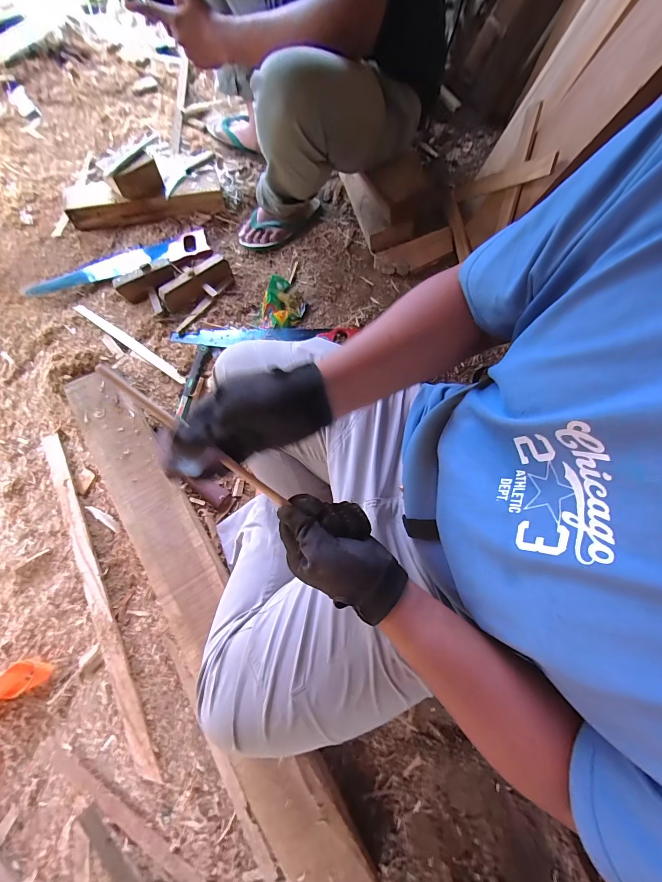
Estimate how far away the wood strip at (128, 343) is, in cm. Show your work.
Edge pixels: (77, 305), (184, 382)
Physical size ≈ 32.1 cm
Size in pixels = √((184 − 77)² + (382 − 305)²) = 132 px
Focal length ≈ 340 px
Distance from the camera = focal length × physical size / size in pixels = 340 × 32.1 / 132 = 82.7 cm
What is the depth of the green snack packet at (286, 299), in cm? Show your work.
Edge pixels: (280, 275), (280, 328)
Physical size ≈ 13.6 cm
Size in pixels = 328 − 275 = 53 px
Distance from the camera = focal length × physical size / size in pixels = 340 × 13.6 / 53 = 87.2 cm
